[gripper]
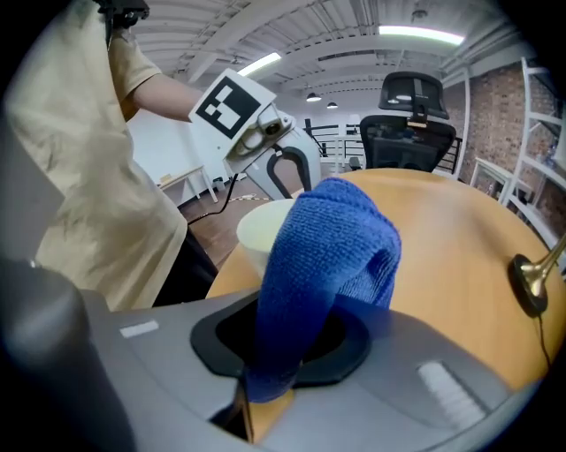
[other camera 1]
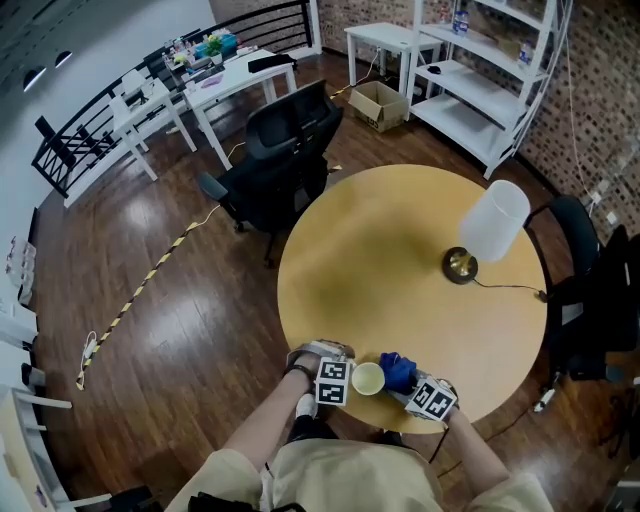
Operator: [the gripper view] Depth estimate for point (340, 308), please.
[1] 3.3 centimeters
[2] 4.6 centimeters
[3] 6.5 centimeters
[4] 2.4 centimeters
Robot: 3
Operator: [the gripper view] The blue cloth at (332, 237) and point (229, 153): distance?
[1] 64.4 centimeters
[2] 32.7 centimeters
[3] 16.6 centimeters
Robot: 3
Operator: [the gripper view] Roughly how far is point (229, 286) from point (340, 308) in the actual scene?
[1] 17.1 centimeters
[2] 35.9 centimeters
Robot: 1
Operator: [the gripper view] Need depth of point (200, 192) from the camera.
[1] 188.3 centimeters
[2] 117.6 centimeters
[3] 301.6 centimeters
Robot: 3
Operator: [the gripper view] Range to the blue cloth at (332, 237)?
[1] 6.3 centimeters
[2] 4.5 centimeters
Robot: 1
